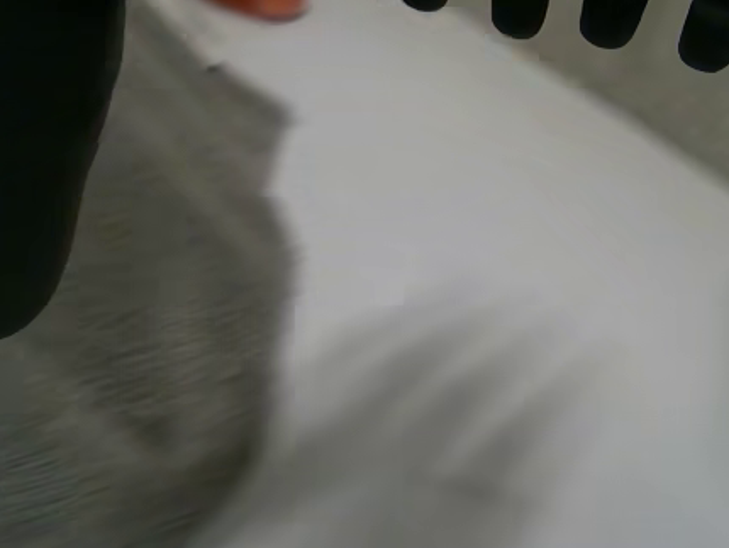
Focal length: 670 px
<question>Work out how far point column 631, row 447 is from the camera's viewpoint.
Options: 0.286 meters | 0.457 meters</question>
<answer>0.286 meters</answer>
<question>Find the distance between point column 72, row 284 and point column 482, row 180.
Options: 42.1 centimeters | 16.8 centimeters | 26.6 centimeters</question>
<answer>26.6 centimeters</answer>
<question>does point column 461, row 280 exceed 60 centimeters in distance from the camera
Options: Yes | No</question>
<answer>No</answer>
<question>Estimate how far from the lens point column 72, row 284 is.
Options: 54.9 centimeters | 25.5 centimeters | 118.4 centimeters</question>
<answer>25.5 centimeters</answer>
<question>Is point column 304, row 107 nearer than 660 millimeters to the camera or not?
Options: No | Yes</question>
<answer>Yes</answer>
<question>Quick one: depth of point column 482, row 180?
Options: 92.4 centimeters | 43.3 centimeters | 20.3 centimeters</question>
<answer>43.3 centimeters</answer>
